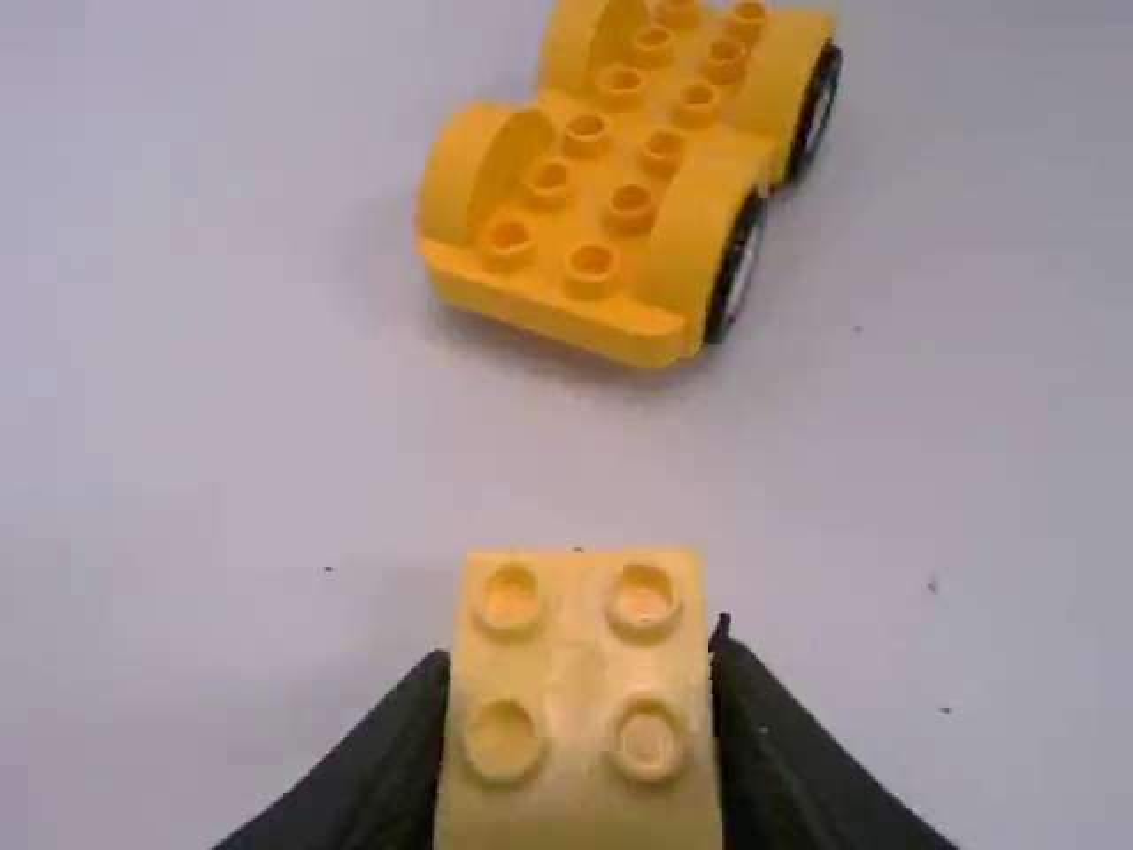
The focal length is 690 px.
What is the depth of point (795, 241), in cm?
14.7
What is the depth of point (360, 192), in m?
0.164
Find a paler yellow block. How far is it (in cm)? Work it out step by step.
Position in the image: (579, 744)
Edges: (450, 699), (709, 699)
Apparent size = 709 − 450 = 259 px
Actual size ≈ 3.1 cm
Depth = focal length × actual size / apparent size = 690 × 3.1 / 259 = 8.3 cm
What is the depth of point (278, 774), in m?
0.099
